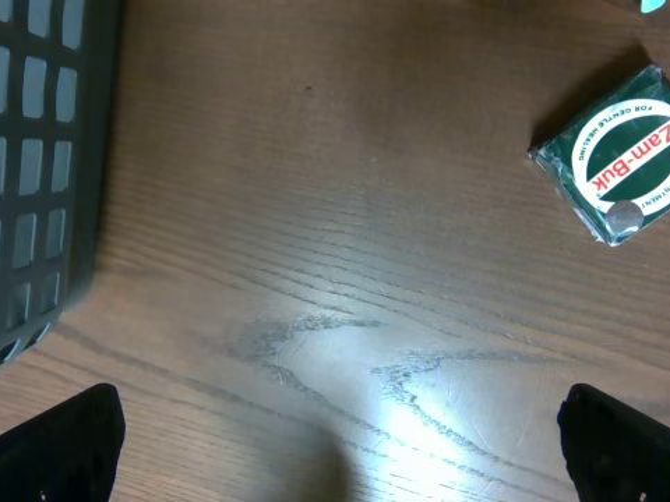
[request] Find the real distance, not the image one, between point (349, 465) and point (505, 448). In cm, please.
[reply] 9.9 centimeters.
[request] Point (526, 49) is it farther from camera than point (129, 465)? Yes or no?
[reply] No.
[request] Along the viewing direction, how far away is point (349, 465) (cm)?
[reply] 29.5 centimeters.
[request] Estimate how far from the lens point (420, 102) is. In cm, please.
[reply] 25.0 centimeters.
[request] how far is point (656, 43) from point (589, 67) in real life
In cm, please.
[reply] 3.2 centimeters.
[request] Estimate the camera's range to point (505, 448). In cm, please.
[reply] 27.4 centimeters.
